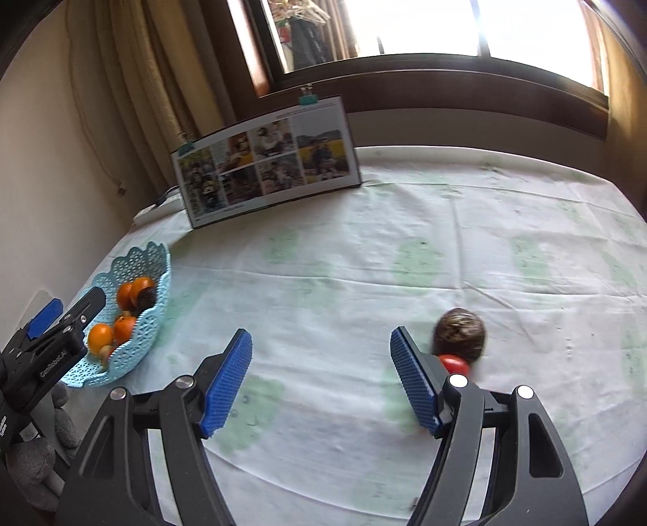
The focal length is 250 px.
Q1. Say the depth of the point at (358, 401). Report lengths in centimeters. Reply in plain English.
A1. The point at (358, 401) sits 14.2 centimeters from the camera.

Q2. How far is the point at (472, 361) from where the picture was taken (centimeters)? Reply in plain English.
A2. The point at (472, 361) appears at a camera distance of 13.8 centimeters.

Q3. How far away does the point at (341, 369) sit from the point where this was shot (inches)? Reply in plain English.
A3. The point at (341, 369) sits 6.4 inches from the camera.

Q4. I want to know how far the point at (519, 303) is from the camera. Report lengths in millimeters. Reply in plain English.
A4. Looking through the camera, the point at (519, 303) is about 155 millimeters away.

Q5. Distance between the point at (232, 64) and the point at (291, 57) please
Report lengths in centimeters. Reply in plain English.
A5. The segment joining the point at (232, 64) and the point at (291, 57) has a length of 23.0 centimeters.

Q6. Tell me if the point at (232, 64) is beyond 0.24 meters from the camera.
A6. yes

